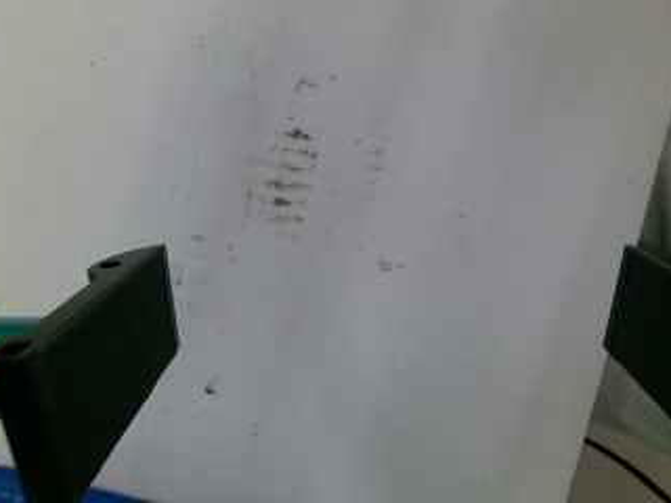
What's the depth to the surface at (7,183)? About 30.4 cm
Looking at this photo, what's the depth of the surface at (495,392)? About 30.4 cm
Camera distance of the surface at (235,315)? About 30.5 cm
